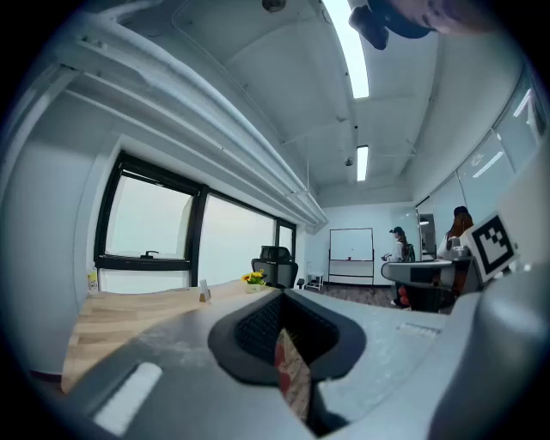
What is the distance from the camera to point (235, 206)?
1.81m

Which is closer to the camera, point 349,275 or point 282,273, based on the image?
point 282,273

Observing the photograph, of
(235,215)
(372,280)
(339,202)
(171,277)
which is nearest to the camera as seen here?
(171,277)

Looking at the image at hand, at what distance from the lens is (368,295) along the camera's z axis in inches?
95.65

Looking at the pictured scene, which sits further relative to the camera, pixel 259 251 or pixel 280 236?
pixel 280 236

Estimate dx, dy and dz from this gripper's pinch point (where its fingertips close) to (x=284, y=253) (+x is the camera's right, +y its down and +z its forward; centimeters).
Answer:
(5.8, 25.8, 117.7)

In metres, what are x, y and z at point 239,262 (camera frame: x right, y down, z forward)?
(-0.574, 0.580, 1.821)

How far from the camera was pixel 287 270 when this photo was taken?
50.09 inches

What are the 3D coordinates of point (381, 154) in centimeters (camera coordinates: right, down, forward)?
(242.5, -163.2, 237.9)

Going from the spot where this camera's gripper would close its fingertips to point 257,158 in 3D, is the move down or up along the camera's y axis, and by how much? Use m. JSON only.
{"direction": "up", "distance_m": 0.708}

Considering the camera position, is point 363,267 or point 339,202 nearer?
point 363,267

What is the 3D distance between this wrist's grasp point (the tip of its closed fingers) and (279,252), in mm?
1191

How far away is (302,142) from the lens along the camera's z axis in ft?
7.70

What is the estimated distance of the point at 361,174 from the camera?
253.2 cm

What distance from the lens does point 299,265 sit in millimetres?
3197

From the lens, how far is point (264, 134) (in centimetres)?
177.5

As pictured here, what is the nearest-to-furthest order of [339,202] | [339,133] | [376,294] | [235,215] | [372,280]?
[235,215] < [339,133] < [376,294] < [372,280] < [339,202]

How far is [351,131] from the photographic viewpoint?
192.5 cm

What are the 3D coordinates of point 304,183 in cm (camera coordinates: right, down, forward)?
(65.0, -98.4, 310.1)

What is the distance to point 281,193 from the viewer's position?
200.6cm

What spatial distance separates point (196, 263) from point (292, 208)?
203.6cm

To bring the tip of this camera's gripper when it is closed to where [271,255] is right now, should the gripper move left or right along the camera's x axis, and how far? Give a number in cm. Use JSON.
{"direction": "left", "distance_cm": 7.2}

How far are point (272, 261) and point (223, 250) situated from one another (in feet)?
2.42

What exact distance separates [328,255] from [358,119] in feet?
10.86

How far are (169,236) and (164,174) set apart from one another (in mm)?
604

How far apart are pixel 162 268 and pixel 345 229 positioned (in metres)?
3.90

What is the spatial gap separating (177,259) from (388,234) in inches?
173.92
